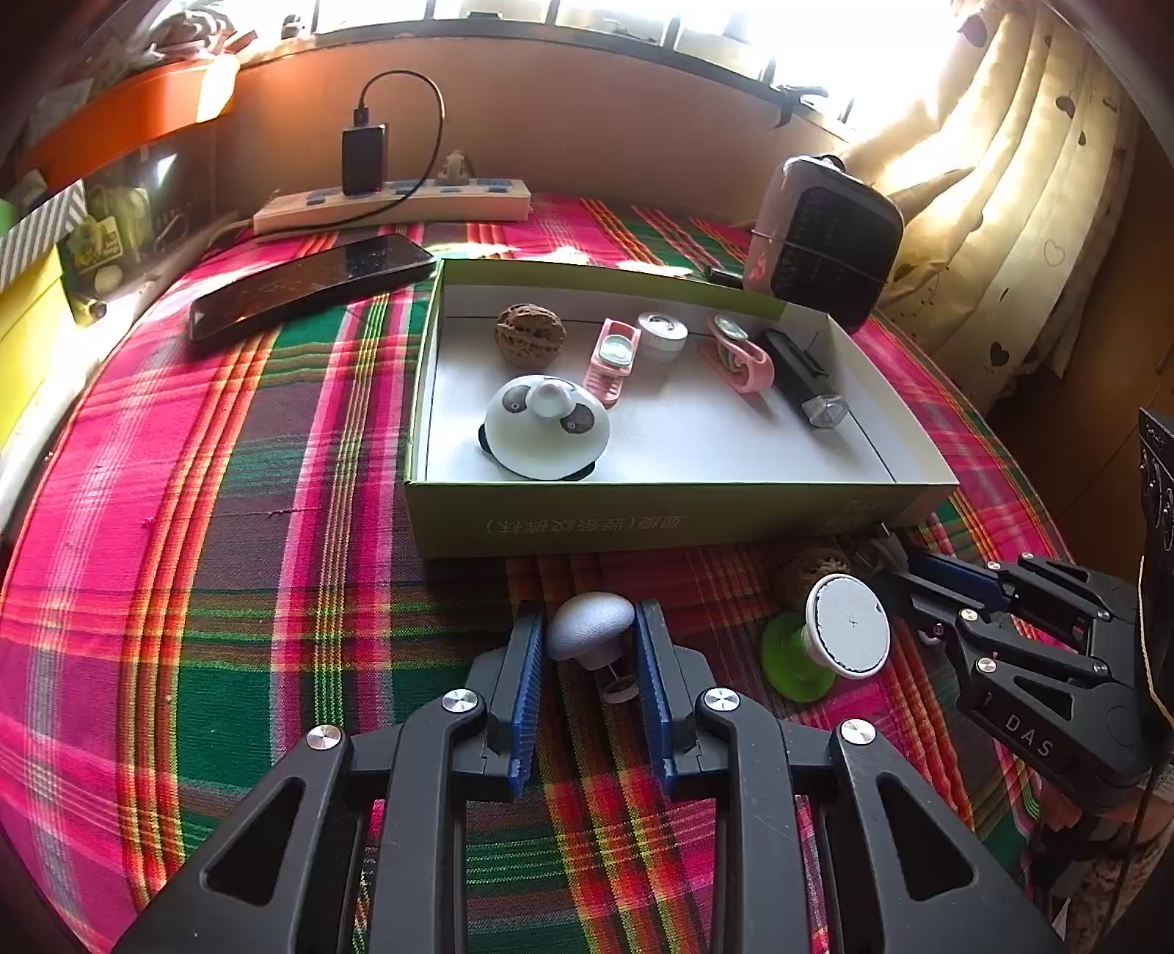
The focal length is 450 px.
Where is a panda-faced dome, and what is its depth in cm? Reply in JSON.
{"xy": [547, 428], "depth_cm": 15.3}
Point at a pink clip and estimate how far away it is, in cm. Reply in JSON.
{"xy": [612, 356], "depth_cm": 18.1}
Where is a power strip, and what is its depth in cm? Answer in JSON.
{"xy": [404, 211], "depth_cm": 30.4}
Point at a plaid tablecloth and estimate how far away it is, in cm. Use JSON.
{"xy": [219, 572], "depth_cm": 11.3}
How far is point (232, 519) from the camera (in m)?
0.126
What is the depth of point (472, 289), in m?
0.205
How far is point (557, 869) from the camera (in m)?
0.087
